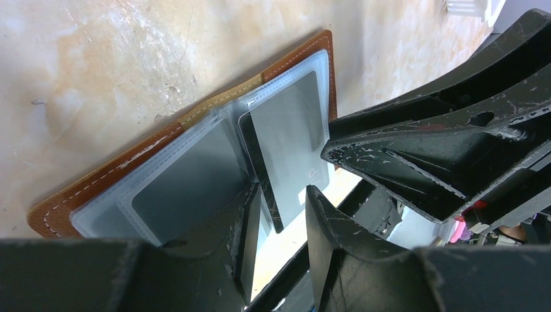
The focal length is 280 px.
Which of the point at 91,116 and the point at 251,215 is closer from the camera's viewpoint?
the point at 91,116

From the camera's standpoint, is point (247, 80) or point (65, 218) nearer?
point (65, 218)

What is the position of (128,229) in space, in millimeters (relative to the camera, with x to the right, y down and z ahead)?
(-57, 28, 105)

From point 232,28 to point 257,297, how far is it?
0.593 feet

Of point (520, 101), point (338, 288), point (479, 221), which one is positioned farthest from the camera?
point (479, 221)

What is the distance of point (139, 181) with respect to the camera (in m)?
0.104

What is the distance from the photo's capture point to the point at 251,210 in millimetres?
118

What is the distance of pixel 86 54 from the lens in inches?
3.40

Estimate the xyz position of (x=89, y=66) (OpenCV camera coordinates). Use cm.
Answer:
(-6.0, -2.8, 8.8)

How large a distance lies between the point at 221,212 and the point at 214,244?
0.096ft

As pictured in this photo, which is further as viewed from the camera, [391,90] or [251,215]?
[391,90]

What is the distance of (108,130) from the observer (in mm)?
98

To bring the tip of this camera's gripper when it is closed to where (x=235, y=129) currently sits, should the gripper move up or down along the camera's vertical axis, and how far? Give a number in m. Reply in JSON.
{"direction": "up", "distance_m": 0.032}

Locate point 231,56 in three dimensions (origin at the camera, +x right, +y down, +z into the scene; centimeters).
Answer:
(-2.1, -4.4, 12.3)

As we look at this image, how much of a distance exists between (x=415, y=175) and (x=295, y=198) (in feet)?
0.235

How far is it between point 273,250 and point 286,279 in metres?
0.054

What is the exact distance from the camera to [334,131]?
177 millimetres

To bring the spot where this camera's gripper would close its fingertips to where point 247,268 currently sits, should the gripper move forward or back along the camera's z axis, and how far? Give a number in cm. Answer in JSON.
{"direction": "back", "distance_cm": 4.3}

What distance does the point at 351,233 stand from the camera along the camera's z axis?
0.083 meters

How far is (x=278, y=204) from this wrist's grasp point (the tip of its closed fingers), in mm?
19

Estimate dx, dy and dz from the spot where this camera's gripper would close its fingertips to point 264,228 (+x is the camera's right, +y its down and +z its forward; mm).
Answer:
(-10, 25, 23)

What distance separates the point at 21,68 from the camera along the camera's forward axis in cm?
7.7

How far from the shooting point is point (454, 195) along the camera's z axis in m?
0.155

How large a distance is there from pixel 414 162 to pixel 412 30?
0.154 meters

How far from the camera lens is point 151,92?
10.4 cm

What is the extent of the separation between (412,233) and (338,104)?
388 millimetres

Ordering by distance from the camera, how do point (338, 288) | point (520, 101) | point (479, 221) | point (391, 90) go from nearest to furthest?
1. point (338, 288)
2. point (520, 101)
3. point (479, 221)
4. point (391, 90)
